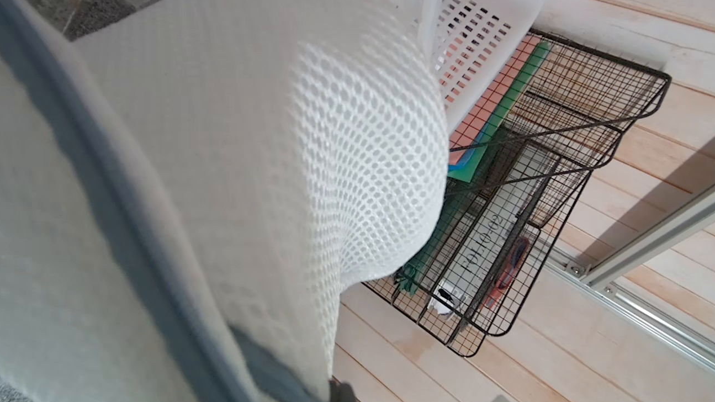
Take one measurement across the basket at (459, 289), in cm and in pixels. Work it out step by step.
True size ≈ 49.9 cm
Opposite edges: (419, 324), (603, 51)
Apparent size = √((603 - 419)² + (324 - 51)²) = 329 px
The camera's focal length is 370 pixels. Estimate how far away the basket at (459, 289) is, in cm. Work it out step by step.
Depth = focal length · true size / apparent size = 370 · 49.9 / 329 = 56.1 cm
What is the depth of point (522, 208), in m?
0.555
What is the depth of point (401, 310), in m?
0.709
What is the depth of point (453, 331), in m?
0.680
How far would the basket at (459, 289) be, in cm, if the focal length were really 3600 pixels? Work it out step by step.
Depth = focal length · true size / apparent size = 3600 · 49.9 / 329 = 546.0 cm
